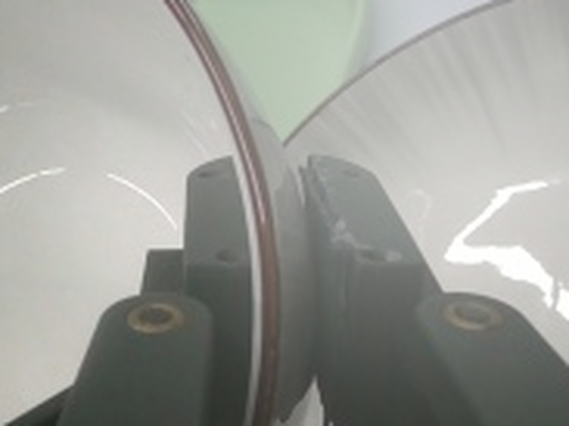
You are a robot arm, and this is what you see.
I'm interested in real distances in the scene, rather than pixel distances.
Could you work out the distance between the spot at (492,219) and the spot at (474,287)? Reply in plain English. The spot at (474,287) lies at a distance from the spot at (492,219) of about 0.017 m.
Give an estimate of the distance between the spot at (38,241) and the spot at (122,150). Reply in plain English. A straight line from the spot at (38,241) to the spot at (122,150) would be 0.033 m long.
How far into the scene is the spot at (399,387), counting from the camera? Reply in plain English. In this image, the depth of the spot at (399,387) is roughly 0.081 m.
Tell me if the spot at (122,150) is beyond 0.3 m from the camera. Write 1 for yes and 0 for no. 0
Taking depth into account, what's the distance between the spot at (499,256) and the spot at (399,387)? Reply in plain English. The spot at (499,256) and the spot at (399,387) sit about 0.088 m from each other.
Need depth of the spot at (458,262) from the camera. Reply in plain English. The spot at (458,262) appears at a camera distance of 0.164 m.
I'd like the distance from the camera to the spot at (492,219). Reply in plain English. In camera coordinates, the spot at (492,219) has a depth of 0.163 m.
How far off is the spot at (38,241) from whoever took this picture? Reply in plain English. The spot at (38,241) has a depth from the camera of 0.162 m.
